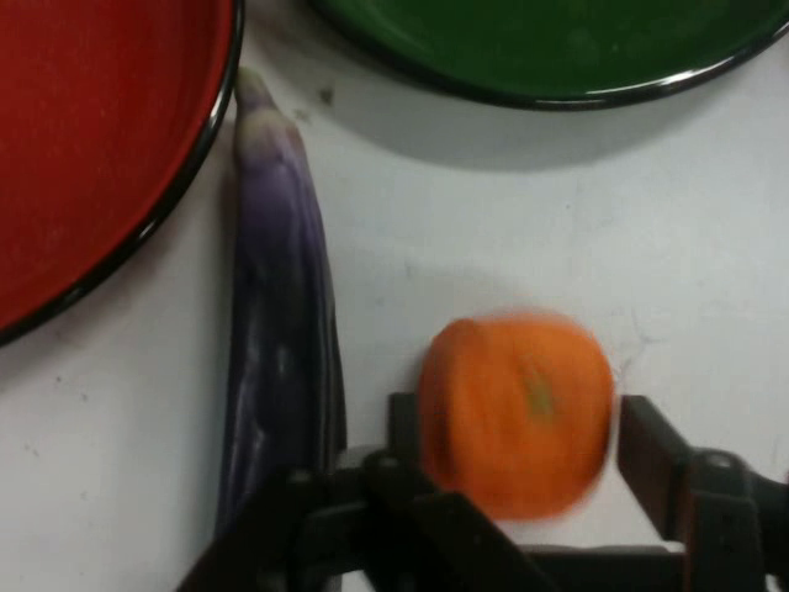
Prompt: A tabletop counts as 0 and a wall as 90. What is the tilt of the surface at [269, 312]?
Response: Approximately 1 deg.

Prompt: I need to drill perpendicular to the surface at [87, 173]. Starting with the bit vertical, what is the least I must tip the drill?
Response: Approximately 3 deg.

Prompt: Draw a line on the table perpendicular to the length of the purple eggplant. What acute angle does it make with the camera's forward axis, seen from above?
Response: Approximately 89 deg.

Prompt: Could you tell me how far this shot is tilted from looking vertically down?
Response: Approximately 13 deg.

